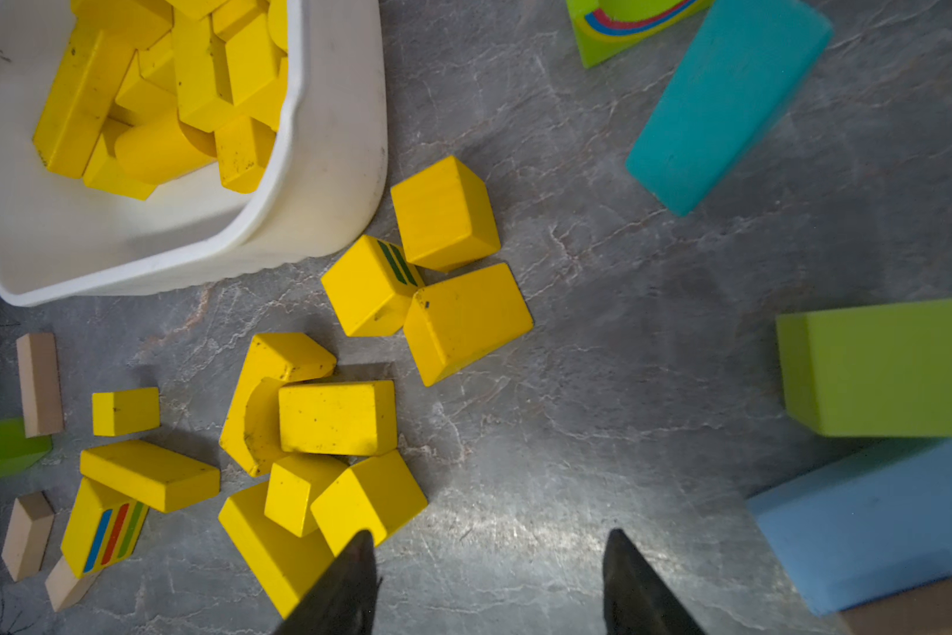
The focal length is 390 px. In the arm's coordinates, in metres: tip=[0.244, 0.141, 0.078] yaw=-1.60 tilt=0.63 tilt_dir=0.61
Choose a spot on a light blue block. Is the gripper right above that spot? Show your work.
Light blue block: pixel (892, 512)
Going straight down, the gripper lands at: (554, 473)
Offset right in the picture ≈ 0.096 m
Offset up in the picture ≈ 0.007 m, after correcting for the viewing angle (in raw pixels, the point is below the landing spot)
Picture right, in the arm's axes = (cos(yaw), sin(yaw)) = (cos(-1.60), sin(-1.60)) = (-0.029, -1.000)
Picture up, in the arm's axes = (-sin(yaw), cos(yaw)) = (1.000, -0.029)
Move = offset right · picture right + offset up · picture up = 0.096 · (-0.029, -1.000) + 0.007 · (1.000, -0.029) = (0.004, -0.096) m
Target = tip + move = (0.244, 0.141) + (0.004, -0.096) = (0.248, 0.045) m
Length of the move = √(0.004² + (-0.096)²) = 0.096 m
Lined up (within 0.02 m)? 0.096 ≥ 0.02, so no
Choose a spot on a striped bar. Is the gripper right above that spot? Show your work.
Striped bar: pixel (102, 531)
Going straight down, the gripper lands at: (554, 473)
Offset right in the picture ≈ -0.284 m
Offset up in the picture ≈ -0.065 m
Picture right, in the arm's axes = (cos(yaw), sin(yaw)) = (cos(-1.60), sin(-1.60)) = (-0.029, -1.000)
Picture up, in the arm's axes = (-sin(yaw), cos(yaw)) = (1.000, -0.029)
Move = offset right · picture right + offset up · picture up = -0.284 · (-0.029, -1.000) + (-0.065) · (1.000, -0.029) = (-0.057, 0.286) m
Target = tip + move = (0.244, 0.141) + (-0.057, 0.286) = (0.187, 0.427) m
Length of the move = √((-0.057)² + 0.286²) = 0.292 m
Lined up (within 0.02 m)? 0.292 ≥ 0.02, so no
